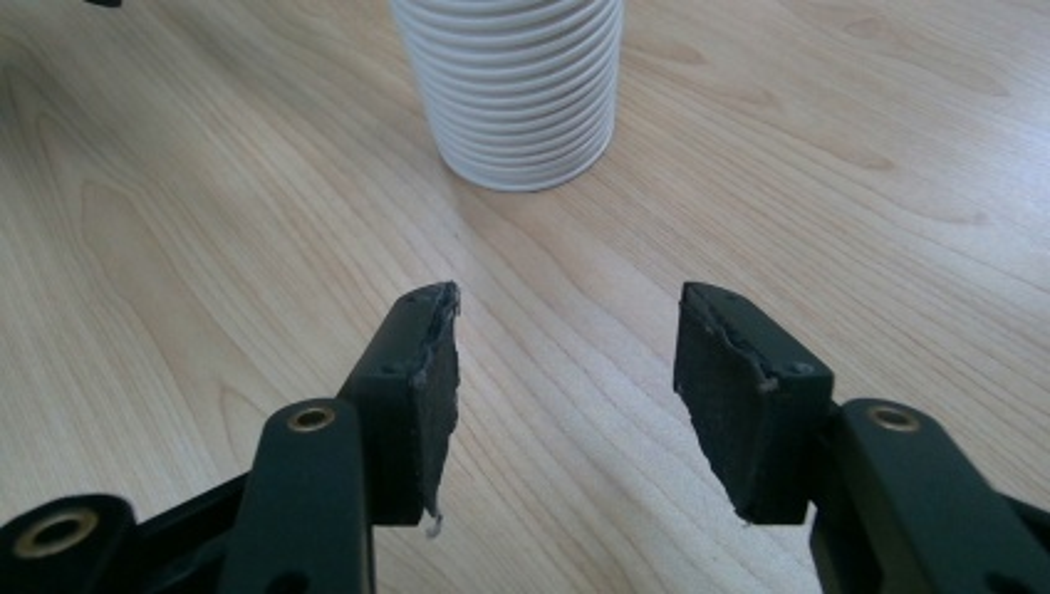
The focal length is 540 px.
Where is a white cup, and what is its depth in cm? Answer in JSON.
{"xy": [516, 58], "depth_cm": 15.0}
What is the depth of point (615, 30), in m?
0.165
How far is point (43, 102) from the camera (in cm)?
25.5
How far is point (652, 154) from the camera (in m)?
0.205
